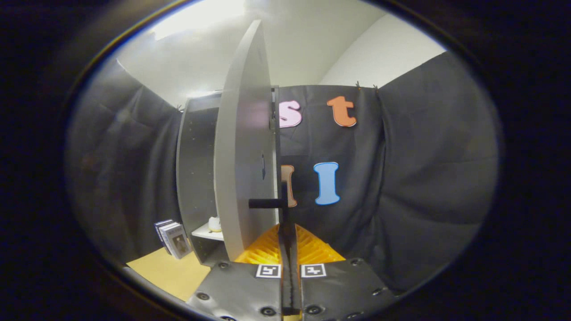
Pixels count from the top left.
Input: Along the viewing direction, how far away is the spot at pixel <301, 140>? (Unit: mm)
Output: ~860 millimetres
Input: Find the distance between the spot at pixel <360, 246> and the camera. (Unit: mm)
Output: ~864 millimetres
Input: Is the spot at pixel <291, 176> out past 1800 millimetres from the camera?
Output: no
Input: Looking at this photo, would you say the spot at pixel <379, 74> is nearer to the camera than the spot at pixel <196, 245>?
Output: no
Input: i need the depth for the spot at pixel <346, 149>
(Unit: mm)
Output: ~864 millimetres
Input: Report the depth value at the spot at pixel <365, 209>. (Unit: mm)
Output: ~861 millimetres
